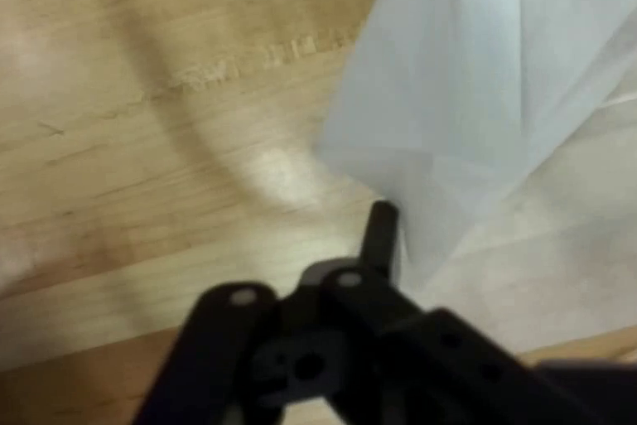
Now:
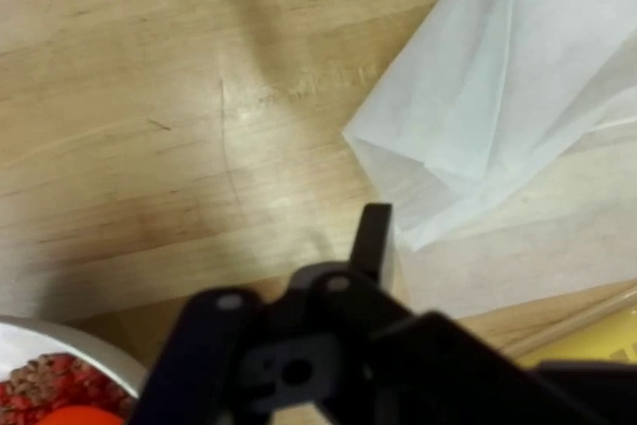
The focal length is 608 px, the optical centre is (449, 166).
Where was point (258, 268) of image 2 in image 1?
[174, 309]
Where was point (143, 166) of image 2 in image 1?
[33, 182]
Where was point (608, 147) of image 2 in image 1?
[629, 129]
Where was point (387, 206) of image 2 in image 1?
on the gripper
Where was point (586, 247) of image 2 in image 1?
[607, 271]
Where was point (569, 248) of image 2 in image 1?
[584, 273]
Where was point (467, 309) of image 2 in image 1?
hidden
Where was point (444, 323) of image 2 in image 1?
on the gripper
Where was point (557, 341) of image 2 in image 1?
hidden
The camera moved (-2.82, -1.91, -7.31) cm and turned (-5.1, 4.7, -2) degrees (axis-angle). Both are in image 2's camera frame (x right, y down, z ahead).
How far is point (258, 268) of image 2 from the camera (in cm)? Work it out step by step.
Match in image 1: (174, 309)
Lens distortion: small
With the camera's turn undone = (174, 309) rotated by (5.1, -4.7, 2) degrees = (113, 247)
Disparity in x = 113 - 258 = -145 px
Pixels from centre = 113 - 449 = -336 px
Depth = (focal length * move right - pixels from centre * move ahead) / disparity = (608 * (-2.82) - (-336) * (-7.31)) / (-145) = (-1714.56 - 2456.16) / (-145) = -4170.72 / (-145) = 28.8 cm
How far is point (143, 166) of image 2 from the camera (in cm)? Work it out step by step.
Match in image 1: (33, 182)
Lens distortion: small
With the camera's turn undone = (33, 182) rotated by (5.1, -4.7, 2) degrees = (-45, 111)
Disparity in x = -45 - 143 = -188 px
Pixels from centre = -45 - 449 = -494 px
Depth = (focal length * move right - pixels from centre * move ahead) / disparity = (608 * (-2.82) - (-494) * (-7.31)) / (-188) = (-1714.56 - 3611.14) / (-188) = -5325.7 / (-188) = 28.3 cm
